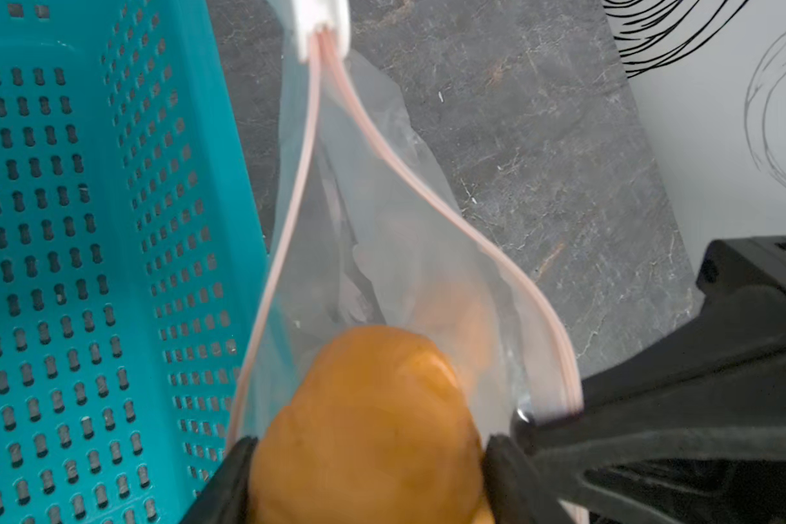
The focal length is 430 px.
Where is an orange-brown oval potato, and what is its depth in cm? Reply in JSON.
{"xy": [371, 523], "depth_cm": 7.3}
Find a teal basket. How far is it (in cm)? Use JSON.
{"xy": [10, 256], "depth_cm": 20.4}
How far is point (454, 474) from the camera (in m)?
0.08
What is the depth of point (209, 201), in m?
0.16
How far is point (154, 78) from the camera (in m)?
0.18
